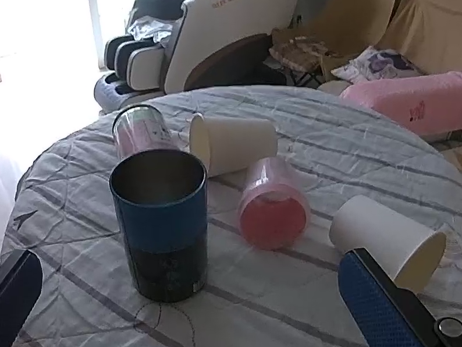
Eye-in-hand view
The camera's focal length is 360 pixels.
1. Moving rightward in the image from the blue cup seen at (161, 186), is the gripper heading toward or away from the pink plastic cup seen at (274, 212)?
Toward
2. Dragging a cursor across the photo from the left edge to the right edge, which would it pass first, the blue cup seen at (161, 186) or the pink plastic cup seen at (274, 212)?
The blue cup
